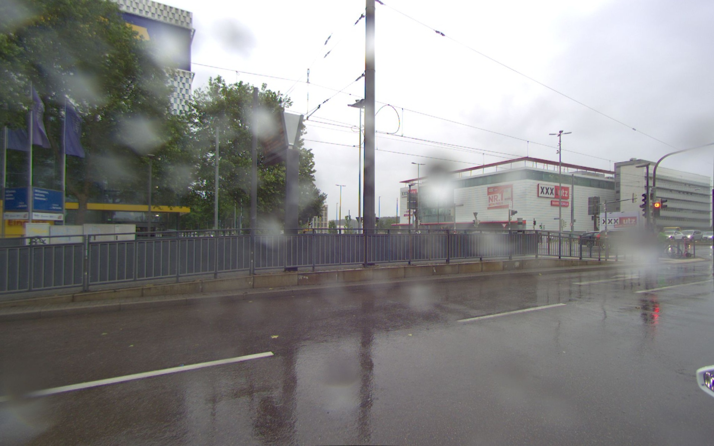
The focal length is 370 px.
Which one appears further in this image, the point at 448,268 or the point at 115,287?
the point at 448,268

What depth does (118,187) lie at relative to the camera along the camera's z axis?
38530mm

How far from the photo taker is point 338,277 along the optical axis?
28.5 feet

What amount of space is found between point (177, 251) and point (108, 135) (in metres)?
28.5

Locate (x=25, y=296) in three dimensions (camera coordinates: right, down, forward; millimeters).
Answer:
(-5293, 1074, 5793)

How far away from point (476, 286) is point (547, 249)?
4.09 m

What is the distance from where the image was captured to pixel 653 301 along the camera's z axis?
1991 cm

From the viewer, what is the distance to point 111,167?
31.4 metres

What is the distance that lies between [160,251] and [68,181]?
1232 inches

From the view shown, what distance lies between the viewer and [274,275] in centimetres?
795

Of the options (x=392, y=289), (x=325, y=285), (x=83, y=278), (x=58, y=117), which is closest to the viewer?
(x=83, y=278)

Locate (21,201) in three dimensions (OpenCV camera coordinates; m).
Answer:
(-22.66, -1.58, 24.53)

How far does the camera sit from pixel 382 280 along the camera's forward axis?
8.83 meters

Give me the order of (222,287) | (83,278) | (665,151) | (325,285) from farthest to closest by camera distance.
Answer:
(665,151) → (325,285) → (222,287) → (83,278)

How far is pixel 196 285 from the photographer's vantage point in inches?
280

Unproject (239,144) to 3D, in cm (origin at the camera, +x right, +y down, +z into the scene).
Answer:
(-1173, -764, 3581)

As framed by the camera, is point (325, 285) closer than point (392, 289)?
Yes

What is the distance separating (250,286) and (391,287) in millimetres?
3340

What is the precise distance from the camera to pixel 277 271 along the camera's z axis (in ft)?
26.1

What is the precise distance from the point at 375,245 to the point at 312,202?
159 ft

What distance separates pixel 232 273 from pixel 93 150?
34614 millimetres

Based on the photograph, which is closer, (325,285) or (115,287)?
(115,287)

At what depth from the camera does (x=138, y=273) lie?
6713 mm
